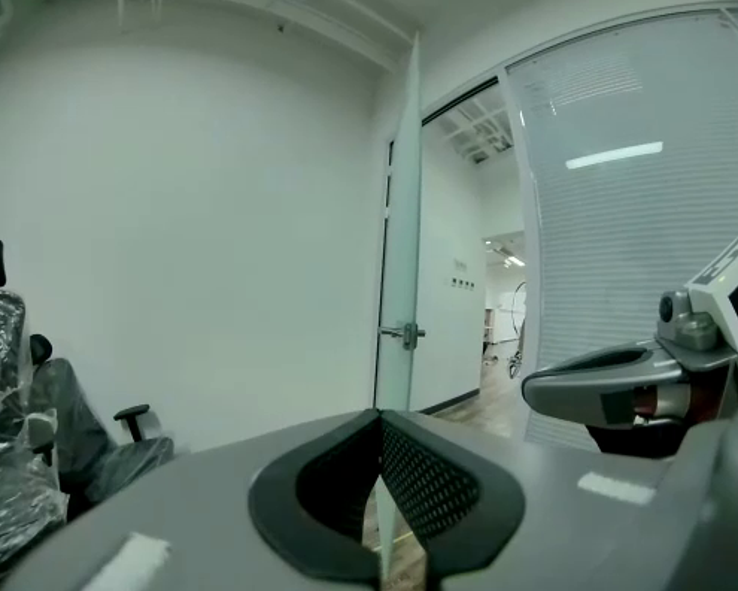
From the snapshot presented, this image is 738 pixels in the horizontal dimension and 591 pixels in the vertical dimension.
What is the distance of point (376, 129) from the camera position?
149.7 cm

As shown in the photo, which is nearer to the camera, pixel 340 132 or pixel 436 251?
pixel 340 132

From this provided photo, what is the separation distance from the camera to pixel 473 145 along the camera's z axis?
220.5 centimetres

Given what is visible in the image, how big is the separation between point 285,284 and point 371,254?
0.552 m

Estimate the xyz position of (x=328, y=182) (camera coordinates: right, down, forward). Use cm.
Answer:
(-25.3, -70.4, 132.5)

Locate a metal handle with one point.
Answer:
(407,333)

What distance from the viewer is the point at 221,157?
3.186 ft

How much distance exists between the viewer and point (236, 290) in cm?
103.2

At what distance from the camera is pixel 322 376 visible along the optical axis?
1.274m

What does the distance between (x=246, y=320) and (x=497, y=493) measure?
120.8 cm

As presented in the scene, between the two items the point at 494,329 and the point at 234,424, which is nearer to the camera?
the point at 234,424

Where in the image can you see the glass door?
(400, 229)

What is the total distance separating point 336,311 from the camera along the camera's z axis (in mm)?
1335

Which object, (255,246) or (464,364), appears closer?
(255,246)

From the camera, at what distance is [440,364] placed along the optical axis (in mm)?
2035

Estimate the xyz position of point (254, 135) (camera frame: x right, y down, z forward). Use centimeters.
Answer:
(-65.1, -91.2, 106.1)

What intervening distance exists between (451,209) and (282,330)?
77.36 inches

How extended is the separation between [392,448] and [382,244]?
131.6 cm

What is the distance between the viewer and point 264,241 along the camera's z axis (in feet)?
3.657
